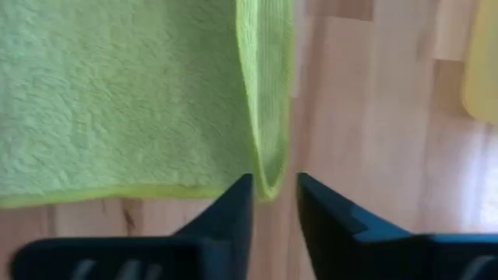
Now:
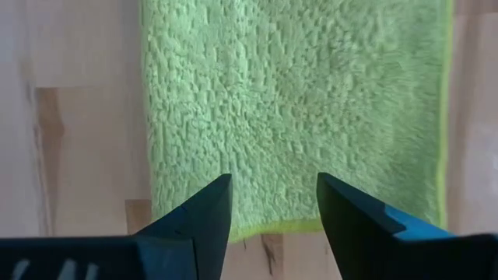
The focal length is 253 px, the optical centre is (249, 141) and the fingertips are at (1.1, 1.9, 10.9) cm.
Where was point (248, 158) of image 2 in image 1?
[104, 120]
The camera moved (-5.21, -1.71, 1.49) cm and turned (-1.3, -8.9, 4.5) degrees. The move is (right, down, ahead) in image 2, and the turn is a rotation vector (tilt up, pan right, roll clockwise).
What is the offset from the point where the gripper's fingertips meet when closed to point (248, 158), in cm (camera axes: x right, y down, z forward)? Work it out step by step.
In image 1: (104, 120)
Lens distortion: small
With the camera's turn undone = (104, 120) rotated by (1.3, 8.9, -4.5) degrees = (151, 125)
Parallax in x = 151 − 248 = -97 px
Pixels from centre = 151 − 249 = -98 px
Depth = (focal length × move right − pixels from centre × move ahead) ÷ parallax = (253 × (-5.21) − (-98) × 1.49) ÷ (-97) = (-1318.13 − (-146.02)) ÷ (-97) = -1172.11 ÷ (-97) = 12.1 cm
Right of the camera = (x − centre x) × depth ÷ focal length = (248 − 249) × 12.1 ÷ 253 = 0.0 cm
Down from the camera = (y − centre y) × depth ÷ focal length = (158 − 141) × 12.1 ÷ 253 = 0.8 cm
Offset = (right, down, depth) − fingertips = (0.0, 0.8, 12.1) − (1.1, 1.9, 10.9) = (-1.1, -1.1, 1.2) cm
Between the fingers? maybe
